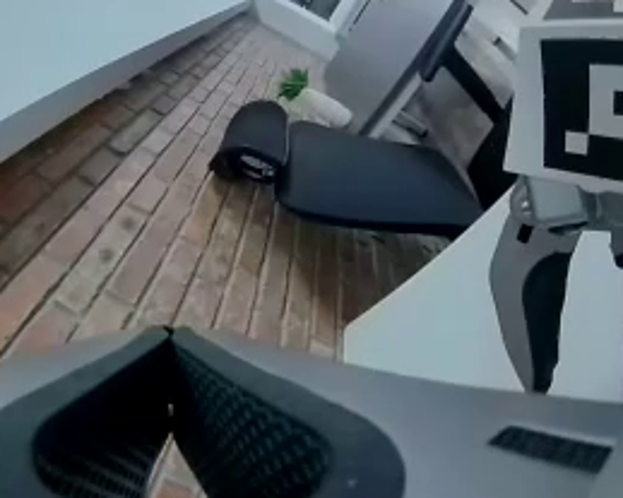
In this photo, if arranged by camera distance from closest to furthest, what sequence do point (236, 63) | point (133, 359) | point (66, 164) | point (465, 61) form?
point (133, 359), point (66, 164), point (465, 61), point (236, 63)

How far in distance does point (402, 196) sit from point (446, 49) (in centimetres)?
51.1

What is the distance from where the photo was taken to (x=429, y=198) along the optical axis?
82.3 centimetres

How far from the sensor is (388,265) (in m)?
1.033

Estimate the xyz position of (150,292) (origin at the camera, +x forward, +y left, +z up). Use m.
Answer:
(0.530, 0.238, -0.075)

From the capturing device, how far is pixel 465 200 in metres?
0.855

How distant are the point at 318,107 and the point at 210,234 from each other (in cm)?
77.2

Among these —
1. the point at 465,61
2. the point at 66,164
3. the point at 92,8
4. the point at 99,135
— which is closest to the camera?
the point at 66,164

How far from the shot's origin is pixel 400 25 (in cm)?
126.9

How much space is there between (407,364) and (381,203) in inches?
12.29

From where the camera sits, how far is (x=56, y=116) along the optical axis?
1.659 feet

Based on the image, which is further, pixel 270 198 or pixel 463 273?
pixel 270 198

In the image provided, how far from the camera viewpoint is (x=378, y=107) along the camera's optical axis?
3.768ft

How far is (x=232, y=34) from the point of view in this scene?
174.1 centimetres

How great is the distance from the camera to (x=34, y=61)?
0.451 metres

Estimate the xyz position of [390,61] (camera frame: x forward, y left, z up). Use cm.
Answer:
(120.9, -31.0, 62.4)

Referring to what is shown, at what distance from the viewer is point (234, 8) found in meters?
1.787

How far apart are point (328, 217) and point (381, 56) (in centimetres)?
96.6

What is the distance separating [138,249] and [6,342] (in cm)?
26.0

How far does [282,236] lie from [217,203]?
16.3 centimetres

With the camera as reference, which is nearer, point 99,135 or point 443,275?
point 443,275

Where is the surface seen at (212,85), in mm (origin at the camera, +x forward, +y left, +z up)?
(1141, 316, 561)

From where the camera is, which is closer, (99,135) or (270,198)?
(99,135)
